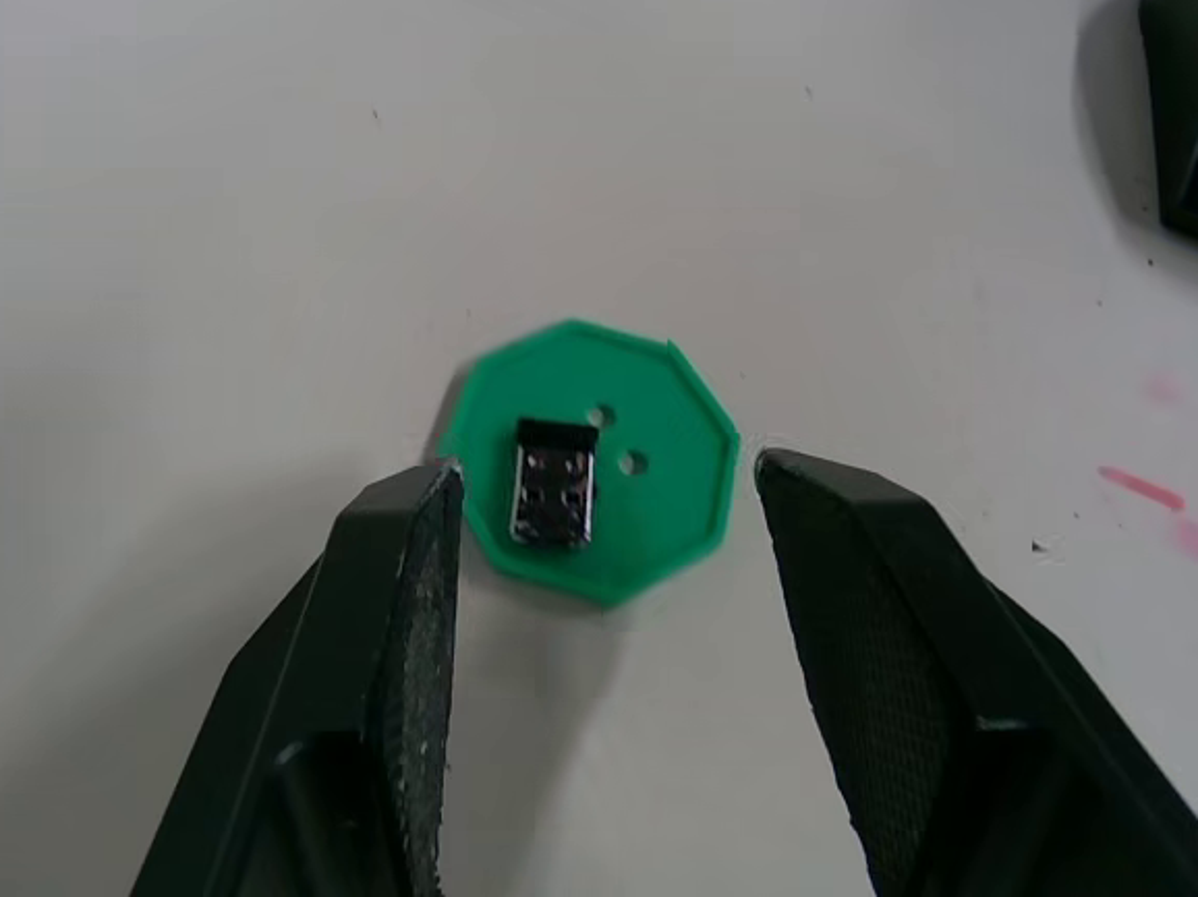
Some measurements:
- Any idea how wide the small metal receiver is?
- Probably around 1.2 cm.
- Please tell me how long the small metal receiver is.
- Maybe 1.9 cm.
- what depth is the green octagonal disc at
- Roughly 12.6 cm.
